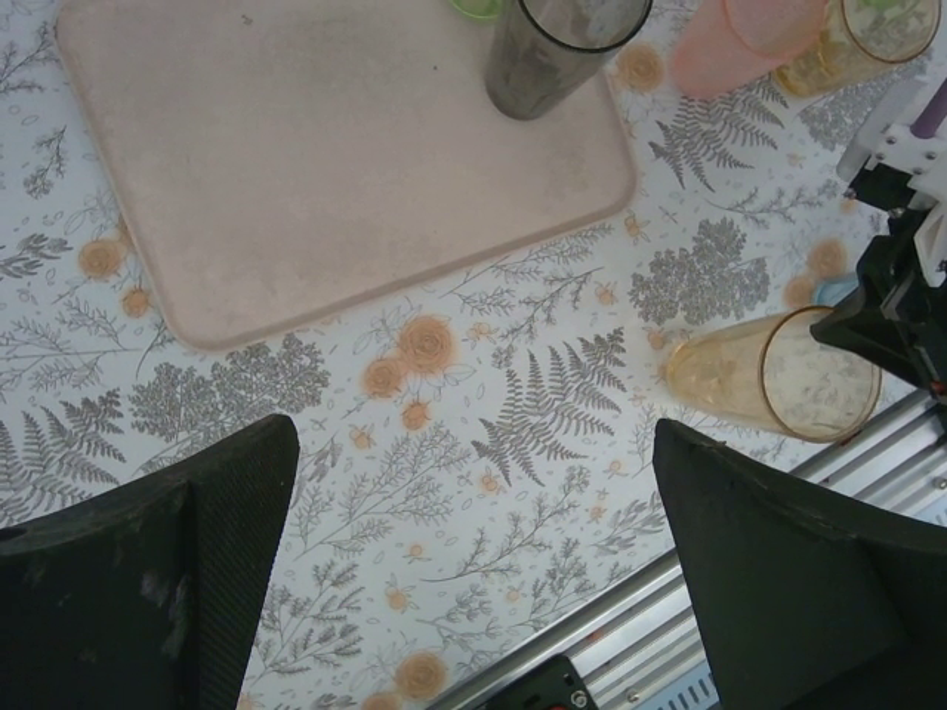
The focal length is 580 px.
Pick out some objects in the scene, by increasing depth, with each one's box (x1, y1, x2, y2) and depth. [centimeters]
- gray transparent cup: [485, 0, 653, 120], 33.4 cm
- pink plastic cup: [670, 0, 826, 99], 40.2 cm
- beige tray: [56, 0, 635, 351], 43.0 cm

